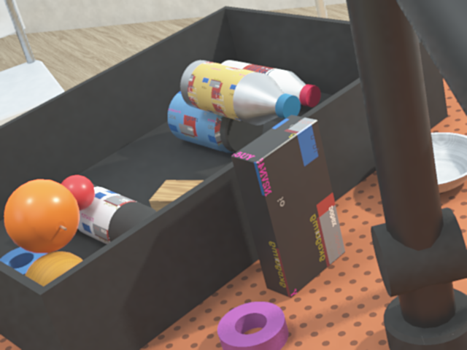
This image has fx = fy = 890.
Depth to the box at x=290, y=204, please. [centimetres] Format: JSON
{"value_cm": 87.9}
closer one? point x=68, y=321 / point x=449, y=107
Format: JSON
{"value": "point x=68, y=321"}
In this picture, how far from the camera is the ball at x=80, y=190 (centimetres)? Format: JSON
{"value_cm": 103.2}
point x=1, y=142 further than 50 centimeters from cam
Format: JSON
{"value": true}
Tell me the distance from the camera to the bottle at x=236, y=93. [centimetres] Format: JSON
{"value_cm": 108.2}
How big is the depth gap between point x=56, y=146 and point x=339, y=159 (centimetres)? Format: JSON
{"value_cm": 19.7}
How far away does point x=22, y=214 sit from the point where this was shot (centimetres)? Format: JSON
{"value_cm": 91.9}
